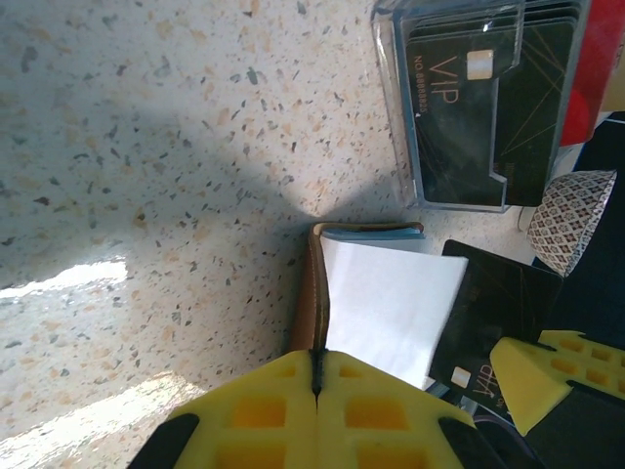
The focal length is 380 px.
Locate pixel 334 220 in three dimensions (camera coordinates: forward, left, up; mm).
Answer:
(167, -10, 6)

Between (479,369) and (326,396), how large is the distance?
6.34 inches

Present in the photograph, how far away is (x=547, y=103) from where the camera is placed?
0.455 feet

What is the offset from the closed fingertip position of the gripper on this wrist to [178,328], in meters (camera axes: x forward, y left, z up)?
(0.034, 0.046, 0.003)

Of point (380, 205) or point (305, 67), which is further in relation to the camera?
point (380, 205)

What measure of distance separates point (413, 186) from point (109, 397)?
0.166 metres

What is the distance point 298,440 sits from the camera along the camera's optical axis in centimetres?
5.5

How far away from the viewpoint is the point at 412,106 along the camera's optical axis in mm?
161

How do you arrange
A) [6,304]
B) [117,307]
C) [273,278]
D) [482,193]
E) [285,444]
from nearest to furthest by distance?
1. [285,444]
2. [6,304]
3. [117,307]
4. [273,278]
5. [482,193]

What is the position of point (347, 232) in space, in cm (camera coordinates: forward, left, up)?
(16.9, -1.5, 0.1)

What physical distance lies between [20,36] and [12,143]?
0.067ft

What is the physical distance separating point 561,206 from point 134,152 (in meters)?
0.394

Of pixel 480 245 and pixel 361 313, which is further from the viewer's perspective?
pixel 480 245

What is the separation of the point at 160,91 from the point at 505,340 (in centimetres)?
18.3

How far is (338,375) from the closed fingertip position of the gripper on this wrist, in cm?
1.7

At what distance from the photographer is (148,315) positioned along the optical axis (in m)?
0.116

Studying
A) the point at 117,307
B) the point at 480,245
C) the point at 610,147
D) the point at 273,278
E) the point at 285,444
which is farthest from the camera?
the point at 610,147

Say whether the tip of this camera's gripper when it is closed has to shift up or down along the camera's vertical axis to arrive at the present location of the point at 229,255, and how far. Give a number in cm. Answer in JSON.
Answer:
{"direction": "up", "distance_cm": 2.7}

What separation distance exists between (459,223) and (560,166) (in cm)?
27.7

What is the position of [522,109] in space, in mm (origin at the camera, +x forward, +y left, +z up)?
(144, -80, 47)

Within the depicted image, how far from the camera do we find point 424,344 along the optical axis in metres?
0.190

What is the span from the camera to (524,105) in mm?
142

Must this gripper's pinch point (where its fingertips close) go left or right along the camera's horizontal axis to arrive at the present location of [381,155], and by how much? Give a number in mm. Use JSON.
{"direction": "right", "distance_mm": 30}

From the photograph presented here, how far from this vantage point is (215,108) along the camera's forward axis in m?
0.106

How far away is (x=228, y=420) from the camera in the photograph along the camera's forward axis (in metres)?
0.063

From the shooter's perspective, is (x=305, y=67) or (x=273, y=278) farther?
(x=273, y=278)

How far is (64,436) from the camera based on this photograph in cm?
11.1
